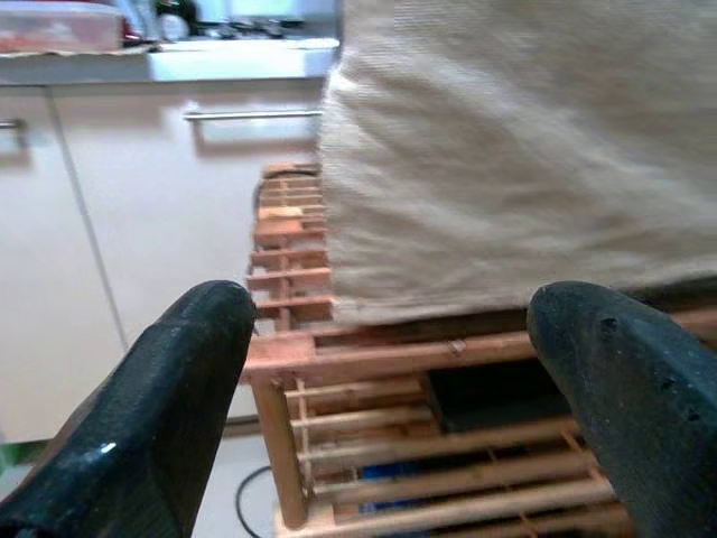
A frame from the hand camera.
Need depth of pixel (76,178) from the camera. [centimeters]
70.4

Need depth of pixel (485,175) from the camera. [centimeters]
26.5

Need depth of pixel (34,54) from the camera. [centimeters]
60.9

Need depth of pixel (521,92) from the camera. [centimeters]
24.9

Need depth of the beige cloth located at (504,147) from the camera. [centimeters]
26.0

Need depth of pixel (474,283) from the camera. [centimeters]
29.2

